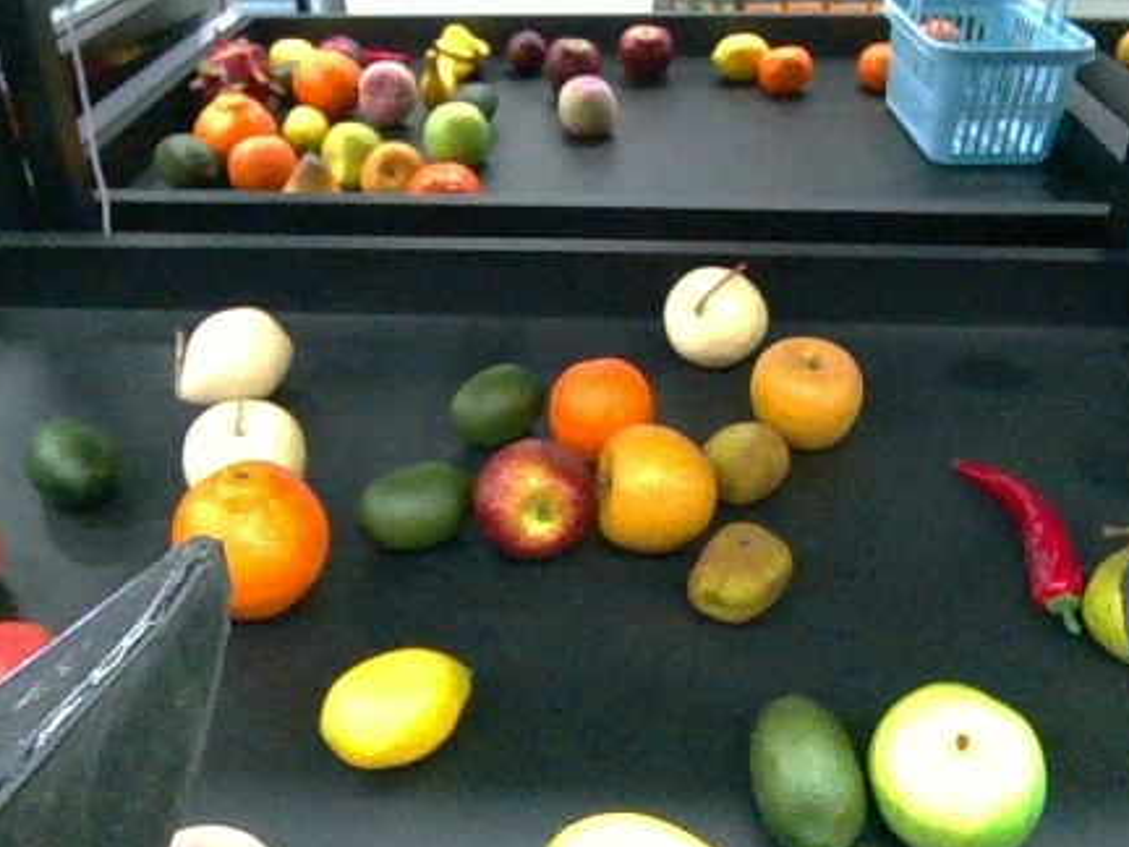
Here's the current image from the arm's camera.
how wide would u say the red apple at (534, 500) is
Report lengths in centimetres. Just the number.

7.9

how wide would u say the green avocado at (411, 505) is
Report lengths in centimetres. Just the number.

7.3

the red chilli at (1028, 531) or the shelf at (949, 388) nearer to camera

red chilli

